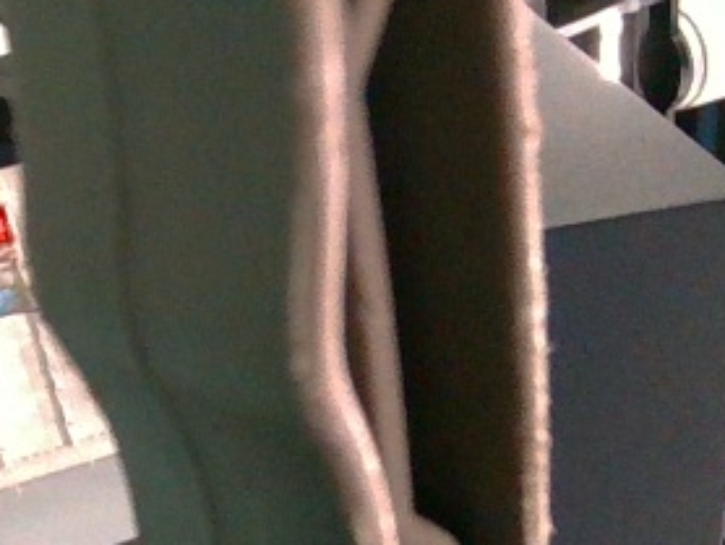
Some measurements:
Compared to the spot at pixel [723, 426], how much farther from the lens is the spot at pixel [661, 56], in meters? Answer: 0.484
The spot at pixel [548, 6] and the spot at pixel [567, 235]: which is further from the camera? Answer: spot at pixel [548, 6]
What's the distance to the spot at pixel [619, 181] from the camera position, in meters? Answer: 0.282
